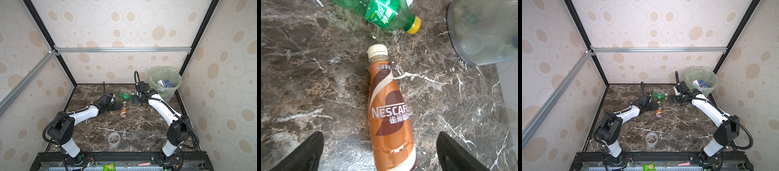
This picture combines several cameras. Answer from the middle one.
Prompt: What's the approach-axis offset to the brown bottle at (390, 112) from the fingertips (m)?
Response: 0.048

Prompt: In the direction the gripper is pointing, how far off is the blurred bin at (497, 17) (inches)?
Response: 8.2

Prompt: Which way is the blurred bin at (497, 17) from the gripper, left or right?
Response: right

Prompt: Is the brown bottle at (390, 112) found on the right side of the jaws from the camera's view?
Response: Yes

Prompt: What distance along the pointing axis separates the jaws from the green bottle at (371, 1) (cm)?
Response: 12.5

